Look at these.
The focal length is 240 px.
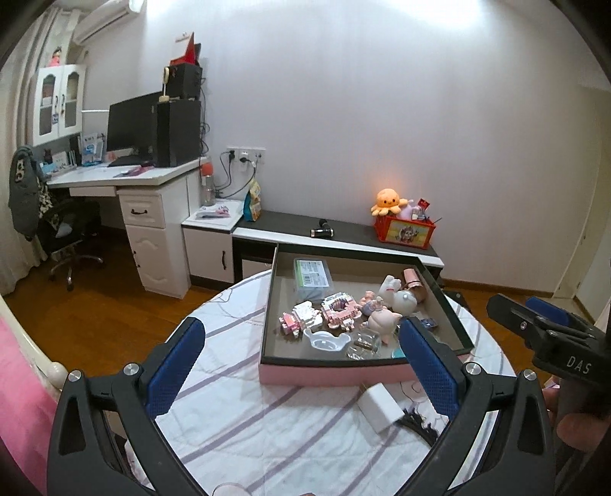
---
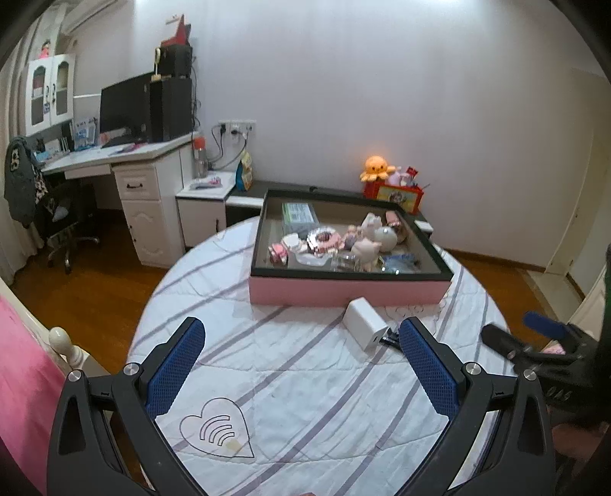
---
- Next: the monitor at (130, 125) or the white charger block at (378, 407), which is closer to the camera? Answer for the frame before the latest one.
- The white charger block
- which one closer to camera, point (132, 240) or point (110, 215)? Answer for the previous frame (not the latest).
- Point (132, 240)
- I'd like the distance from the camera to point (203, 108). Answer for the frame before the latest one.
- 1171 mm
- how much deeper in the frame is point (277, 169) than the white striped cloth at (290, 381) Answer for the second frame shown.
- 1225 mm
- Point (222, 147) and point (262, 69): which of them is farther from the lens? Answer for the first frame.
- Point (222, 147)
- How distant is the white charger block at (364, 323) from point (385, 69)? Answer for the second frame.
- 1454 mm
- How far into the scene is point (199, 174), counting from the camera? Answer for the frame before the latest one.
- 1240 mm
